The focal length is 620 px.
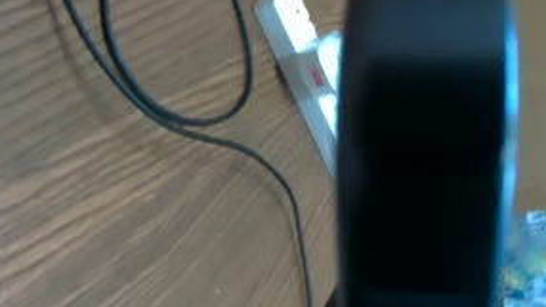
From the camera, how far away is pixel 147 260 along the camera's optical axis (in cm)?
41.8

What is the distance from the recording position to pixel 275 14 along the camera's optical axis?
0.575 m

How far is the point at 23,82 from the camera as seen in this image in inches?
14.31

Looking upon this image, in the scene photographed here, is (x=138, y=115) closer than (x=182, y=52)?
Yes

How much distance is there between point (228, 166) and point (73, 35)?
159 mm

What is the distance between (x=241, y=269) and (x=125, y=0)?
0.215 m

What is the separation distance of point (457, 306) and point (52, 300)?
33.7 cm

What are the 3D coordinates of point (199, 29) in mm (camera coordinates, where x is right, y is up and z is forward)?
(-57, 99, 503)

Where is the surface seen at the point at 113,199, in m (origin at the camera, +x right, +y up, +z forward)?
(-0.094, -0.026, 0.402)

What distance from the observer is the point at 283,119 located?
0.587 m

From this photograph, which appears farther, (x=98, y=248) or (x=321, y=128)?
(x=321, y=128)

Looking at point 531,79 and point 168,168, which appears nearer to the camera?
point 168,168

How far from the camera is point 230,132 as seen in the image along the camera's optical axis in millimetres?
514

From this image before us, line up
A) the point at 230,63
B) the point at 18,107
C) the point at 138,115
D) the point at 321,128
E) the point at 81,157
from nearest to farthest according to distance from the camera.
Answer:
the point at 18,107 < the point at 81,157 < the point at 138,115 < the point at 230,63 < the point at 321,128

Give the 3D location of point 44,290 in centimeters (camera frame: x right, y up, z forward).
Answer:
(-11.5, -7.0, 35.4)

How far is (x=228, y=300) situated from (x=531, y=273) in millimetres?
748

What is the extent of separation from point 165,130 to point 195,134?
31mm

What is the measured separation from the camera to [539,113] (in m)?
0.908

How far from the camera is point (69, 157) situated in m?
0.381

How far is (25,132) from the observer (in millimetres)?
360

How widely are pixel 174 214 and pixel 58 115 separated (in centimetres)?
10.7

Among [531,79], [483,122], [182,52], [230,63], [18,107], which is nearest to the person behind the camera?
[483,122]

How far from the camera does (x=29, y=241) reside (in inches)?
13.82
